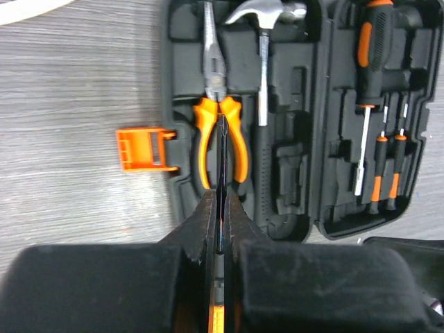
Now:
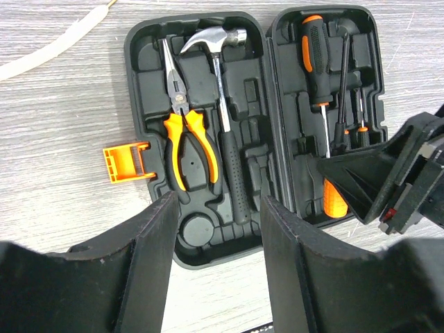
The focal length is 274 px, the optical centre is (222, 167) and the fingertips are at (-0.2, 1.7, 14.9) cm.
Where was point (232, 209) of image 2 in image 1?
[253, 211]
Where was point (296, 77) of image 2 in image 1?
[346, 70]
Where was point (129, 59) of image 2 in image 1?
[165, 22]
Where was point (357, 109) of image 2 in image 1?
[400, 115]
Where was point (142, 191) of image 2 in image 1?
[156, 182]
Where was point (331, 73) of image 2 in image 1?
[385, 71]
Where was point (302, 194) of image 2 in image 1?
[325, 200]
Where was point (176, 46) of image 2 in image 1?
[218, 12]
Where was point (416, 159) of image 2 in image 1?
out of view
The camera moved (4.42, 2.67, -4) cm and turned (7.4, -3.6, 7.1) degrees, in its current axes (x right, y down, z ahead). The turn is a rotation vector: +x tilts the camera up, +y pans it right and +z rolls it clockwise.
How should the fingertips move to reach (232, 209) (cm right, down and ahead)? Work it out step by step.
Same point in image 1: (253, 211)
Lens distortion: small
With the camera's turn undone = (253, 211) rotated by (-7.4, 3.6, -7.1) degrees = (279, 243)
Shift in x = 279 - 232 = 47 px
Pixels from centre = 279 - 222 = 57 px
Depth = (focal length * move right - pixels from centre * move ahead) / shift = (274 * 4.42 - 57 * (-4)) / 47 = (1211.08 - (-228)) / 47 = 1439.08 / 47 = 30.6 cm
Right of the camera = (x - centre x) * depth / focal length = (232 - 222) * 30.6 / 274 = 1.1 cm
Down from the camera = (y - centre y) * depth / focal length = (209 - 167) * 30.6 / 274 = 4.7 cm
From the fingertips = (right, down, depth) - fingertips = (1.1, 4.7, 30.6) - (-0.2, 1.7, 14.9) = (1.3, 3.0, 15.7) cm
Between the fingers? no
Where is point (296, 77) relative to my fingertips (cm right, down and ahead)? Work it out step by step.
Same point in image 1: (346, 70)
Lens distortion: small
With the camera's turn undone = (346, 70) rotated by (-7.4, 3.6, -7.1) degrees = (351, 91)
Shift in x = 351 - 296 = 55 px
Pixels from centre = 351 - 222 = 129 px
Depth = (focal length * move right - pixels from centre * move ahead) / shift = (274 * 4.42 - 129 * (-4)) / 55 = (1211.08 - (-516)) / 55 = 1727.08 / 55 = 31.4 cm
Right of the camera ~ 8.6 cm
Down from the camera ~ -10.5 cm
From the fingertips = (right, down, depth) - fingertips = (8.6, -10.5, 31.4) - (-0.2, 1.7, 14.9) = (8.8, -12.2, 16.5) cm
Between the fingers? no
